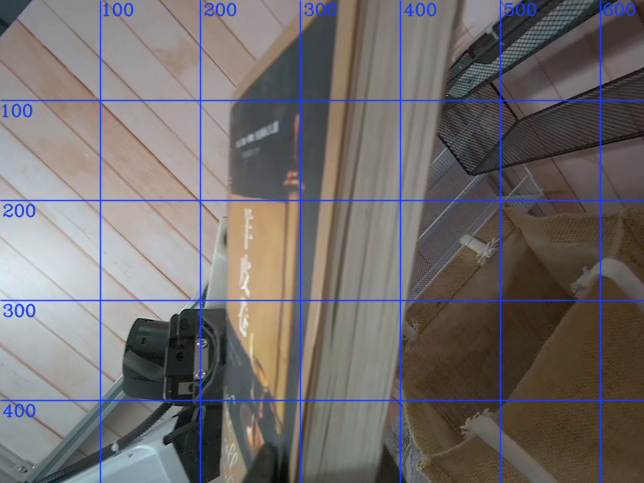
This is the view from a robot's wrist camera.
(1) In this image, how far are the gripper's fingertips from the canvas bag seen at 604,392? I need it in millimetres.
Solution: 277 millimetres.
